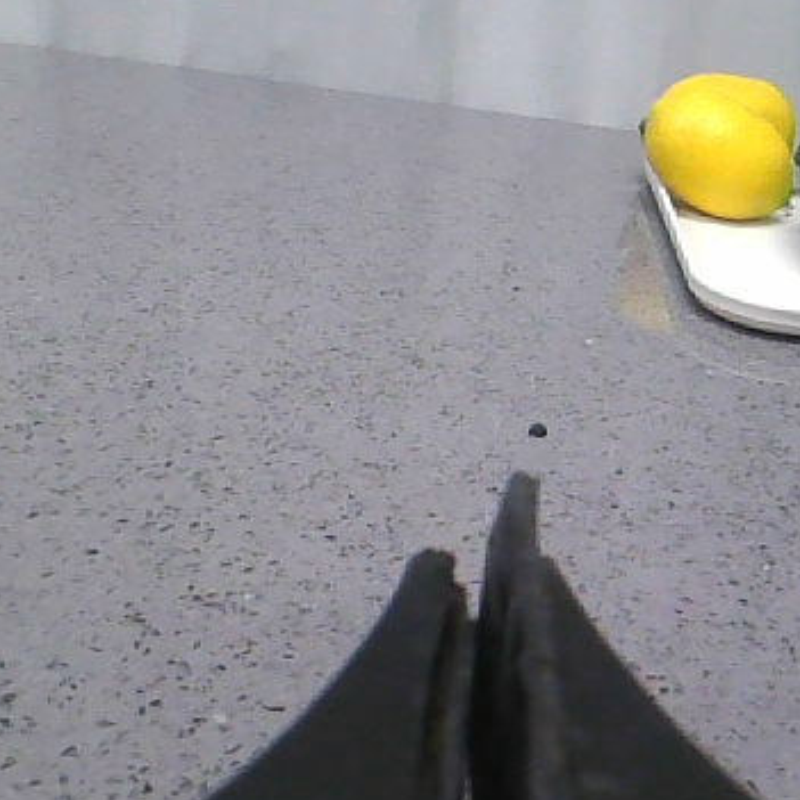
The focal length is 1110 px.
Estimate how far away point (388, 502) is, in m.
0.29
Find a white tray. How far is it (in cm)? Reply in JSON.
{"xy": [773, 276], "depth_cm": 49.9}
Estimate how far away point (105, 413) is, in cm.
31.6
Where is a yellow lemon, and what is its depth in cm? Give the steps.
Pixel: (716, 151)
Opposite edges: (662, 95), (773, 211)
Apparent size = sqrt((773 - 662)**2 + (211 - 95)**2) = 161 px
True size ~ 8.1 cm
Depth = focal length * true size / apparent size = 1110 * 8.1 / 161 = 55.8 cm
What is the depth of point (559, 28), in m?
0.74
